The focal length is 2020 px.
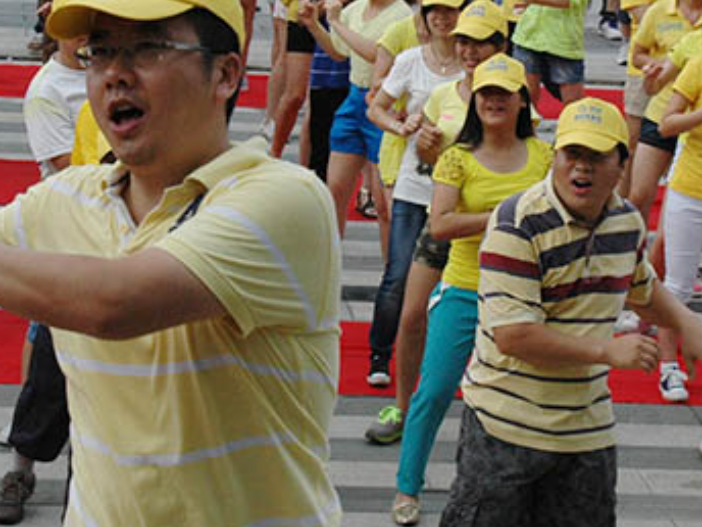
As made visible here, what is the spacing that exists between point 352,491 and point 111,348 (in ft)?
18.2

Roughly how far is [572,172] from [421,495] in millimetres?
2754

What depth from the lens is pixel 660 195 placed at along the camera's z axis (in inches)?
536

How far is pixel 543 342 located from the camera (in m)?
6.39

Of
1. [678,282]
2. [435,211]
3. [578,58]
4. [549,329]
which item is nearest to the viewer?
[549,329]

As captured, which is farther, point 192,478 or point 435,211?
point 435,211

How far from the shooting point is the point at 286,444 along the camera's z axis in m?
3.62

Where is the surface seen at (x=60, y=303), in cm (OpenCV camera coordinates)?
(-44, 6, 306)

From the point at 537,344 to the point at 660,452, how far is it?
3395mm

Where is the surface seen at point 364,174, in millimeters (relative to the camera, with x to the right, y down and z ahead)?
(92, -612, 13932)

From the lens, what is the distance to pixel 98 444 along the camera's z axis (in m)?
3.58

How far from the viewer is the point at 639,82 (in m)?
11.9

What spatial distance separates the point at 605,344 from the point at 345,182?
5.12 m

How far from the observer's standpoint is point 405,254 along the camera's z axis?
964cm

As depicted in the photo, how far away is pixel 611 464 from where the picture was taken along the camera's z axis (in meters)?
6.58

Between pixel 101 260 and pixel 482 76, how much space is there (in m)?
5.36

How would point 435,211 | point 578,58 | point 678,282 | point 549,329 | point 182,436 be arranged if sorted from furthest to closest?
1. point 578,58
2. point 678,282
3. point 435,211
4. point 549,329
5. point 182,436

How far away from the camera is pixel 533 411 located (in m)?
6.53

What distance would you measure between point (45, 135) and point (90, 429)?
5.12 m

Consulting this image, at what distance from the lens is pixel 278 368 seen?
3.54m

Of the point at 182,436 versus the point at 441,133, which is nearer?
the point at 182,436

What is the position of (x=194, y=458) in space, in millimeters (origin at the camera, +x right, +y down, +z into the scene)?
(-270, 337, 3512)

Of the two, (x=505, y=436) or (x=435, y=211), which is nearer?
(x=505, y=436)
